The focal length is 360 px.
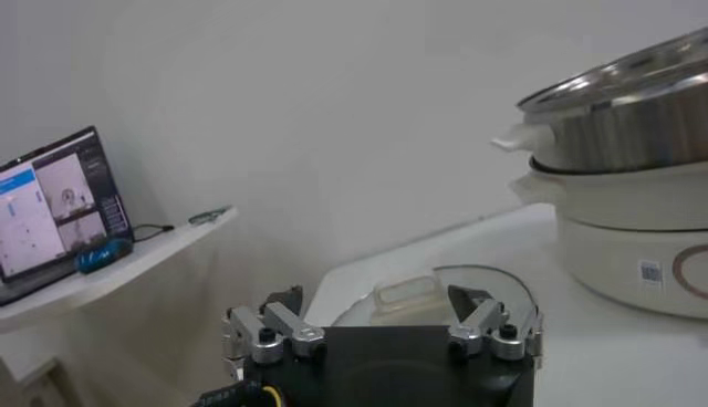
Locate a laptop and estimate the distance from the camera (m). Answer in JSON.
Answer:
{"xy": [53, 214], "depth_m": 0.774}

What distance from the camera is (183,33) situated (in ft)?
2.45

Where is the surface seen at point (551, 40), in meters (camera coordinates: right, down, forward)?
(0.348, -0.299, 0.646)

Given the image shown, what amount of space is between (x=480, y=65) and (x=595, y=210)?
42.7 cm

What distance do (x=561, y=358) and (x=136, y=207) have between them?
0.90m

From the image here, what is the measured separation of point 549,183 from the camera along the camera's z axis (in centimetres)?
37.5

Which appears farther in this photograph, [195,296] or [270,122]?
[195,296]

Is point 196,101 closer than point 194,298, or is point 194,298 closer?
point 196,101

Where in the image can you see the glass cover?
[438, 290]

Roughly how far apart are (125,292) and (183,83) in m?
0.55

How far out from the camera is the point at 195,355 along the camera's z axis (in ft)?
3.08

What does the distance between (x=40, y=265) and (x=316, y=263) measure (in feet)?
1.99

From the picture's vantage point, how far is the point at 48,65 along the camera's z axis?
80.9 cm

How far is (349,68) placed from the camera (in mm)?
712

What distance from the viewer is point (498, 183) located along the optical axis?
723 mm

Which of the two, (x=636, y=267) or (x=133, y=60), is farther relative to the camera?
(x=133, y=60)

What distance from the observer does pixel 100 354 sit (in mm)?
987

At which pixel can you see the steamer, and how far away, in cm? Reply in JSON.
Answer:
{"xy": [631, 112], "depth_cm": 27.9}

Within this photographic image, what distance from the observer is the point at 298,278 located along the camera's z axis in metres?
0.84

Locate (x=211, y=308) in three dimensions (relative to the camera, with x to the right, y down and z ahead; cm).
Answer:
(-36.1, 25.0, 89.7)
